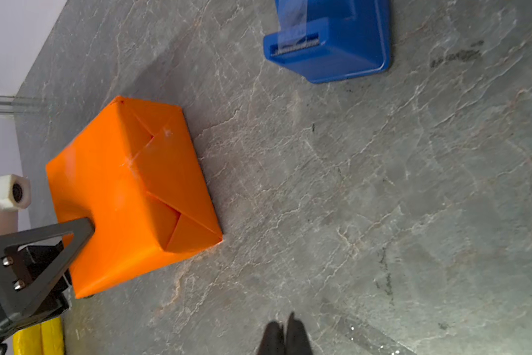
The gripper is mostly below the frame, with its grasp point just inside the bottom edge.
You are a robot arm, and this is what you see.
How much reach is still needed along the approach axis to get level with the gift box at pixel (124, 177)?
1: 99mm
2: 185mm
2
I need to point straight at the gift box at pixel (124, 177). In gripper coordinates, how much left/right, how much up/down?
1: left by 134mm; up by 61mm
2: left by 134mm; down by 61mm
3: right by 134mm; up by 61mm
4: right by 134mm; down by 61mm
2
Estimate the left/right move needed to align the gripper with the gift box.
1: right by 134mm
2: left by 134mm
2
